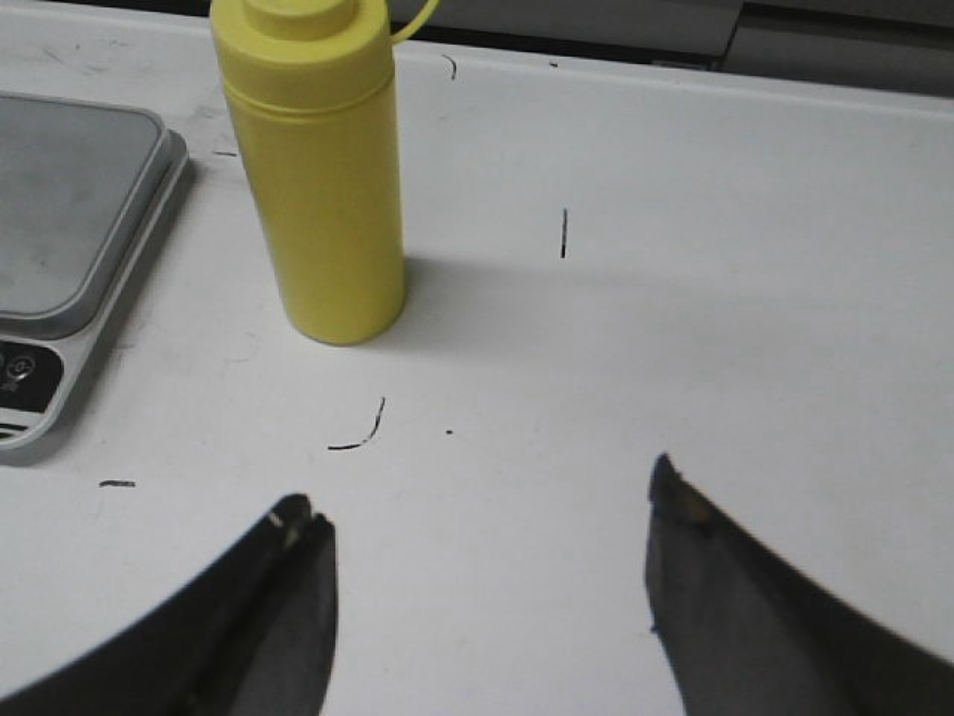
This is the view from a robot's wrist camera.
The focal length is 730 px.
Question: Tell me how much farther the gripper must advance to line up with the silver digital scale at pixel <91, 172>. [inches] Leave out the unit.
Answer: 11.3

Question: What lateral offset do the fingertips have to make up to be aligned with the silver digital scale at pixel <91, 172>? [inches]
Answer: left: 7.9

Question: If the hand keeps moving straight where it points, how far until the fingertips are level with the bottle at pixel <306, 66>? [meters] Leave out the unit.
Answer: 0.162

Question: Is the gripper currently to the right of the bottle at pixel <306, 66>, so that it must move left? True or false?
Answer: true

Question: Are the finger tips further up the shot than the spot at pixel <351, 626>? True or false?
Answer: true

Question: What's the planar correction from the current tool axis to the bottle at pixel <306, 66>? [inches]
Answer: left: 2.3, up: 2.8

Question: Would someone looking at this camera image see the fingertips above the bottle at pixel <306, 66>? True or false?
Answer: false

